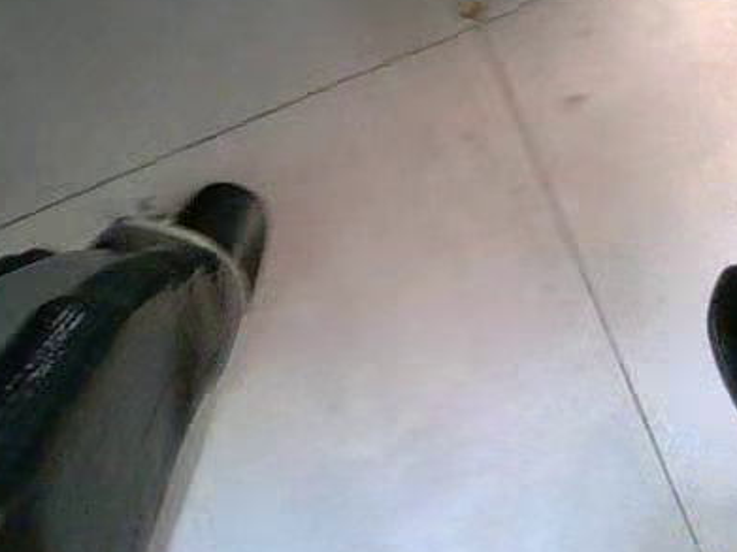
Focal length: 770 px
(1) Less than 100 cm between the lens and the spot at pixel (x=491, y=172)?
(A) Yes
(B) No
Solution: A
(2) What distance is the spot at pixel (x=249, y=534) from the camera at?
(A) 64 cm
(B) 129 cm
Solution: A
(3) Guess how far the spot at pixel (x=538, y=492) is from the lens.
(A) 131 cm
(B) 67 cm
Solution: B
